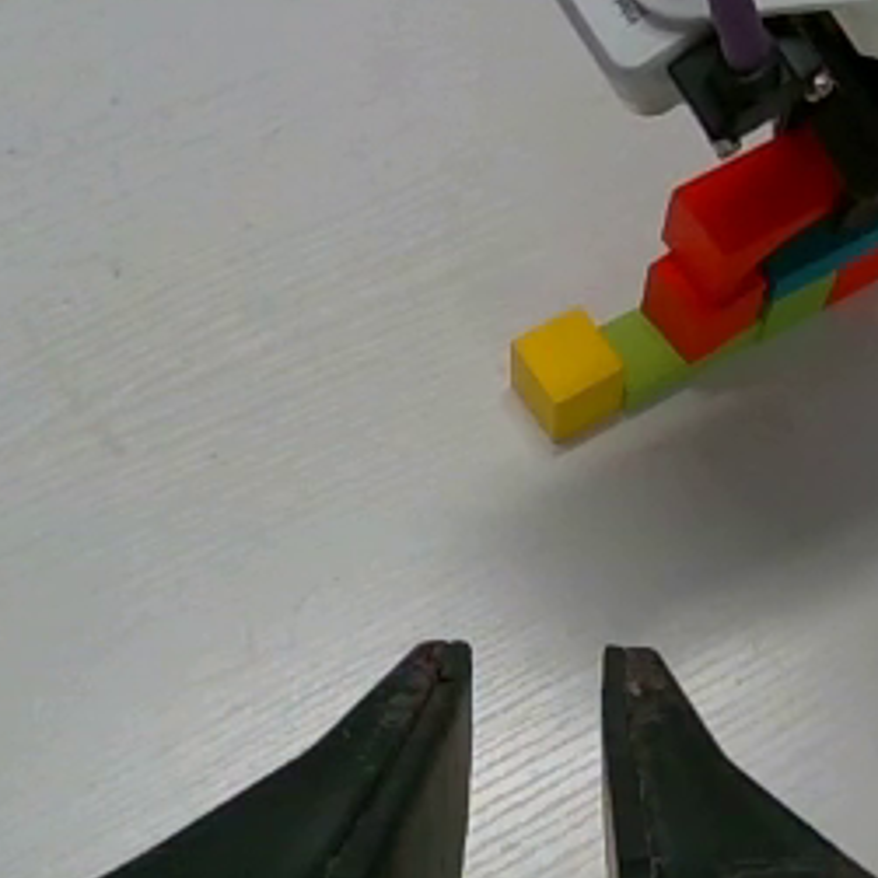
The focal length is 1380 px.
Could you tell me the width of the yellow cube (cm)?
2.9 cm
